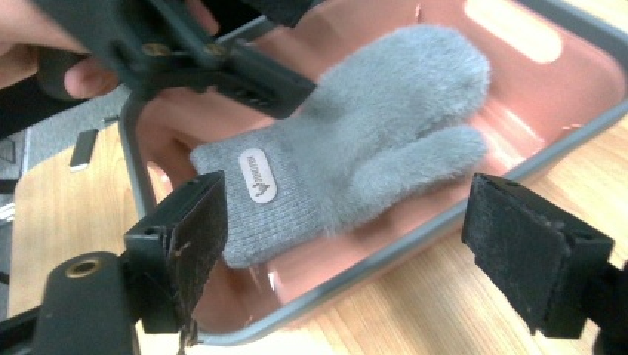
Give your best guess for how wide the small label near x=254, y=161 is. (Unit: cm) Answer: Approximately 1.6 centimeters
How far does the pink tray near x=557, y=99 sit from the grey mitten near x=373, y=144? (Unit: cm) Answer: Approximately 12.7 centimeters
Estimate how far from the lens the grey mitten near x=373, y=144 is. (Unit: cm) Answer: Approximately 19.8 centimeters
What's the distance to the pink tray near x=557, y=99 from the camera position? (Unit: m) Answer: Approximately 0.209 meters
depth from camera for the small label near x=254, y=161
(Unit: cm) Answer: Approximately 19.6 centimeters
